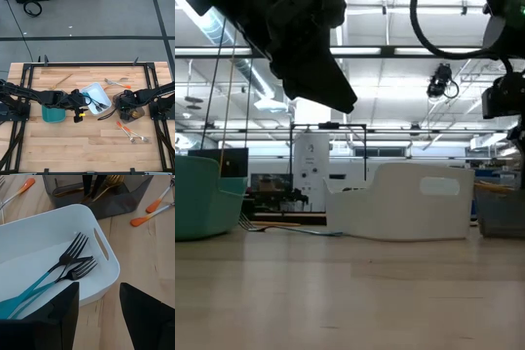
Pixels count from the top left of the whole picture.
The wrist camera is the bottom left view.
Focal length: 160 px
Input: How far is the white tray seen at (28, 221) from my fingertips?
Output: Close to 17.9 centimetres.
